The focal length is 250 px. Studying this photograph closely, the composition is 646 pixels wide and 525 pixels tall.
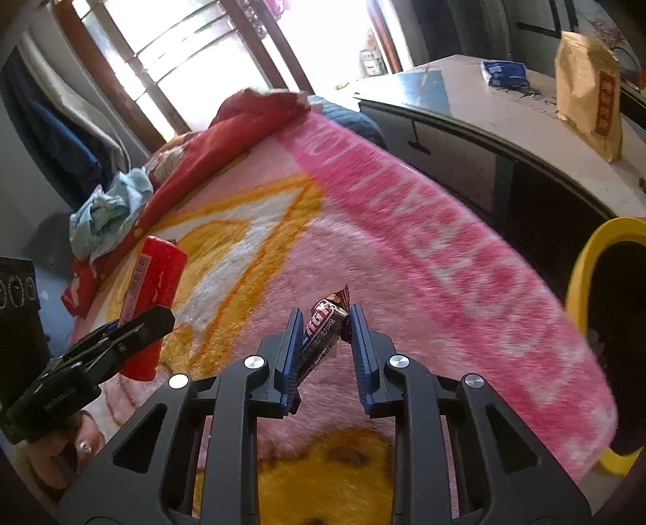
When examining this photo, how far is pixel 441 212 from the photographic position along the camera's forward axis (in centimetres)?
16.7

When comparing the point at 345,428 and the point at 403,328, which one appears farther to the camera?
the point at 403,328

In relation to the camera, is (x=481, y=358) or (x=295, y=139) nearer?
(x=481, y=358)

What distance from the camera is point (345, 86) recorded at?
2.27 meters

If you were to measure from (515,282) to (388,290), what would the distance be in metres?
0.08

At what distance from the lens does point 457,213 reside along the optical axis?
0.528 ft

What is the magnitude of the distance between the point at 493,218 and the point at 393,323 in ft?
2.05

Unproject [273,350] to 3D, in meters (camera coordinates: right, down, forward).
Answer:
(-0.018, 0.035, 0.087)

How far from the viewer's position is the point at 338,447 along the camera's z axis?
0.10 metres

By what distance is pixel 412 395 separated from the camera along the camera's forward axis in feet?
0.20

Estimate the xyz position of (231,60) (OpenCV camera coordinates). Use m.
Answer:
(-0.542, -1.170, 1.063)

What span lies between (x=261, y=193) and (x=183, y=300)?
15.1cm

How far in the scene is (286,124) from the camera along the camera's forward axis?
0.40 metres

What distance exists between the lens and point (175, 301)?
0.768ft

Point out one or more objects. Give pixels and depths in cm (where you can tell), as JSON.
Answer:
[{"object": "yellow bin", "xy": [582, 283]}, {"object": "bed", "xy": [404, 250], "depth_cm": 16.3}, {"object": "brown wrapper", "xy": [323, 335], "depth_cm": 10.5}]

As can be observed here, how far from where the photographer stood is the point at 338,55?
79.51 inches

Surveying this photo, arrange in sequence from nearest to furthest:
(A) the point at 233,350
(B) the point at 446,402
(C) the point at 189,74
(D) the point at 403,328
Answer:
(B) the point at 446,402, (D) the point at 403,328, (A) the point at 233,350, (C) the point at 189,74

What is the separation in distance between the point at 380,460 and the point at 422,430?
2.92 inches
